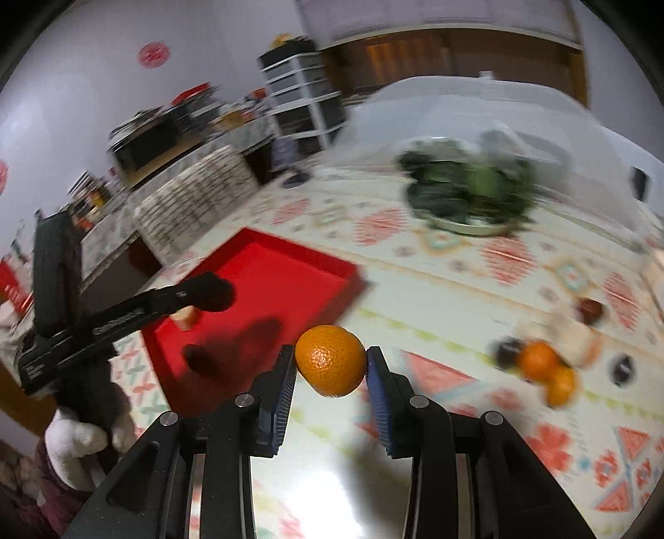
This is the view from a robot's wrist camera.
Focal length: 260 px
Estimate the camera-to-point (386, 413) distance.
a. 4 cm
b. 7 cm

b. 7 cm

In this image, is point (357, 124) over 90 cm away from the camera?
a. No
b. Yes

a. No

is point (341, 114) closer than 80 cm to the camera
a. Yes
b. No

b. No

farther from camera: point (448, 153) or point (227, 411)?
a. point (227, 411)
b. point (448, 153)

b. point (448, 153)

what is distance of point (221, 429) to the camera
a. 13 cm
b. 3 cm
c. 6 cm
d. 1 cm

c. 6 cm

